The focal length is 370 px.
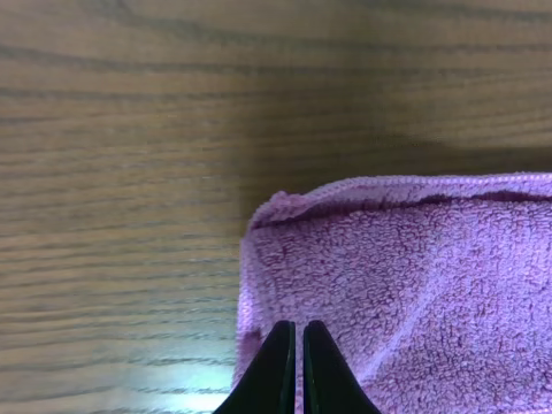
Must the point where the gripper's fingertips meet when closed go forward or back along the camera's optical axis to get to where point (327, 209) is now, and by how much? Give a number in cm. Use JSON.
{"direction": "forward", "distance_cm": 5.2}

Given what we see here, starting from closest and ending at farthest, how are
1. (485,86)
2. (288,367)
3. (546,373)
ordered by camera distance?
(288,367) → (546,373) → (485,86)

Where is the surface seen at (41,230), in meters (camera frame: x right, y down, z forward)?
(-0.104, 0.010, 0.171)

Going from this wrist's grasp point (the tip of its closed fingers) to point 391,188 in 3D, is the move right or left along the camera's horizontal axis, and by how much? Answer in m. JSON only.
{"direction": "right", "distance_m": 0.041}

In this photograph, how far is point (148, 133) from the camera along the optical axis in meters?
0.170

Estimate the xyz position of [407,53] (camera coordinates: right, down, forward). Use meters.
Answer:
(0.060, -0.070, 0.167)

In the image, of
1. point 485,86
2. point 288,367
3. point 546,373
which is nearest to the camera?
point 288,367

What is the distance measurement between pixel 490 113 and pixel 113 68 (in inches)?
6.81

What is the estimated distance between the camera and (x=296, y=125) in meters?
0.168

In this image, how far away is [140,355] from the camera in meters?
0.168

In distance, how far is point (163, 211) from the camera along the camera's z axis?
6.67 inches

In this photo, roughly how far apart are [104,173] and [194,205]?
43 millimetres

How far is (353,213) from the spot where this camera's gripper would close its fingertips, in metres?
0.065

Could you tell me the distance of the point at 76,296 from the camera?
17.0 cm

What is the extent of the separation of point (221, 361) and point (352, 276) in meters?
0.072

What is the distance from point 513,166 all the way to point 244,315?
13.7 centimetres

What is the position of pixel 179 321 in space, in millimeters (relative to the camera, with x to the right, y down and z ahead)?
(-42, 51, 168)

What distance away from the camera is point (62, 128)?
17.2 cm

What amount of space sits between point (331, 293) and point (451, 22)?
13.5cm

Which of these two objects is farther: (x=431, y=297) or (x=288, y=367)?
(x=431, y=297)

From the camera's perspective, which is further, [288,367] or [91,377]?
[91,377]

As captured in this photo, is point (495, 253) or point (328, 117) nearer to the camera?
point (495, 253)

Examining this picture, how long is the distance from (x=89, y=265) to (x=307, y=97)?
12.3 centimetres

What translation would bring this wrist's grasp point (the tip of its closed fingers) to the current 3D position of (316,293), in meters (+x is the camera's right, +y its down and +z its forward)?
(0.011, -0.001, 0.045)

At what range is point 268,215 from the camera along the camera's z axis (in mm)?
143

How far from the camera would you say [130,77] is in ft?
0.562

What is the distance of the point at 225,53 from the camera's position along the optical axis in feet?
0.558
